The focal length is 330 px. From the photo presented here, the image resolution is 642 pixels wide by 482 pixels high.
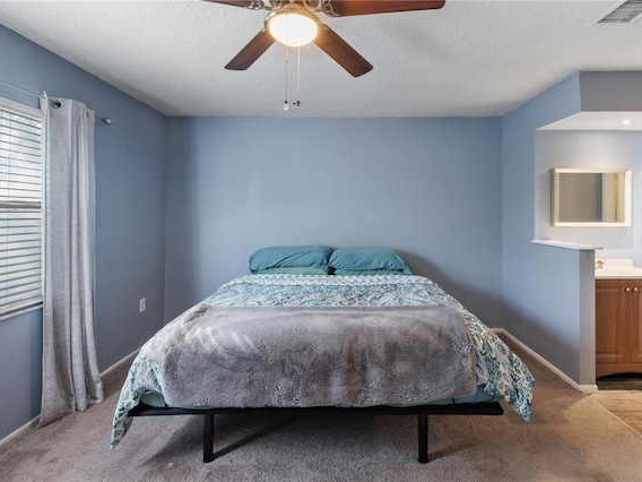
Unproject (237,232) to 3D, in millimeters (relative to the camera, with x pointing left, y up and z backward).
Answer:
(892, 91, -3513)

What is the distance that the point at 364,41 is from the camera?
2.01 m

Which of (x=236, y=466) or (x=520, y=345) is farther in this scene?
(x=520, y=345)

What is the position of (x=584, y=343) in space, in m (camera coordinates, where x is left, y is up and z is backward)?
(-1.91, -0.74, -2.39)

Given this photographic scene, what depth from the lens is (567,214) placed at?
296cm

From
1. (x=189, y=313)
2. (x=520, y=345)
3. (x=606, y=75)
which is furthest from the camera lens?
(x=520, y=345)

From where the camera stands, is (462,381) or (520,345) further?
(520,345)

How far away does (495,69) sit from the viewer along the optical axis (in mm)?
2369

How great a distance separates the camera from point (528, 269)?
3.03 metres

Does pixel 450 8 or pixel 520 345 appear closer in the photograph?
pixel 450 8

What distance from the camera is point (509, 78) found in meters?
2.51

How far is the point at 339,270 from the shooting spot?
10.3ft

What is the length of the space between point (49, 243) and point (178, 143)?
5.99 feet

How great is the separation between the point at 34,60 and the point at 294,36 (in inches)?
68.4

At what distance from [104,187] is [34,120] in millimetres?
664

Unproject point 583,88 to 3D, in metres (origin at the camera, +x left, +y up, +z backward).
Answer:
(-1.90, 1.10, -2.40)

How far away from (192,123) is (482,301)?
3606 millimetres

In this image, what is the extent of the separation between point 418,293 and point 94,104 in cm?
280

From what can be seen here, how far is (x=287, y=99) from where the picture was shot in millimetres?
2920

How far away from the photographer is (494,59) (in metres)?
2.22

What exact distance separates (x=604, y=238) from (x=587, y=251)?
3.19 ft

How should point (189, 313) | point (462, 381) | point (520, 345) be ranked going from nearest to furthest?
point (462, 381)
point (189, 313)
point (520, 345)

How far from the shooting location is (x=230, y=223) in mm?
3514
